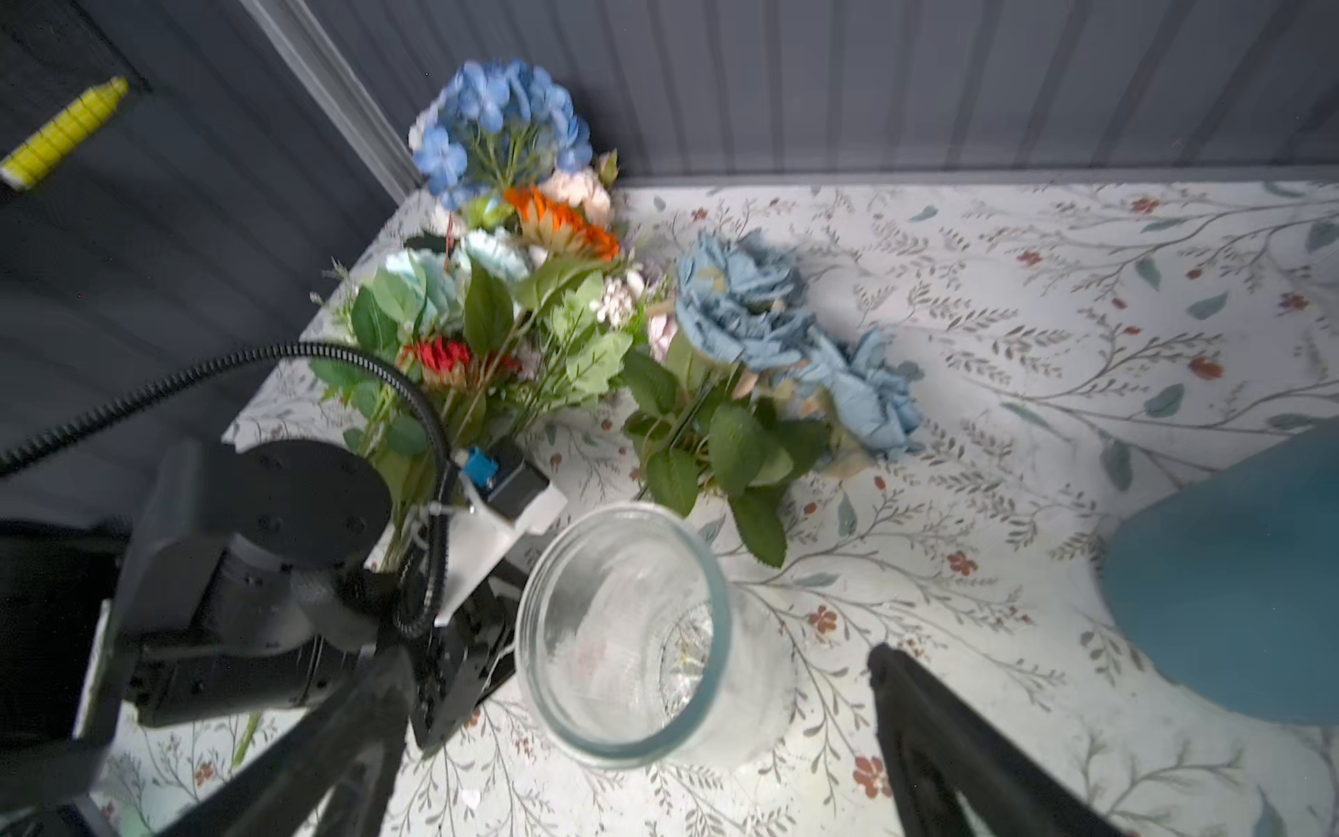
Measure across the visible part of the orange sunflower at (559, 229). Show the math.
True span ≈ 9.5 cm
Edges: (505, 200), (614, 258)
Span in pixels = √((614 - 505)² + (258 - 200)²) = 123 px
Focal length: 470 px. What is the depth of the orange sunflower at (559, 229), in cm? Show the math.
Depth = focal length · true span / span in pixels = 470 · 9.5 / 123 = 36.3 cm
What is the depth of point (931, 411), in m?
0.341
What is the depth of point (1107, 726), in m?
0.238
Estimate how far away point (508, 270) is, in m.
0.383
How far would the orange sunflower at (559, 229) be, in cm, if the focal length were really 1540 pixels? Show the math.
Depth = focal length · true span / span in pixels = 1540 · 9.5 / 123 = 118.9 cm
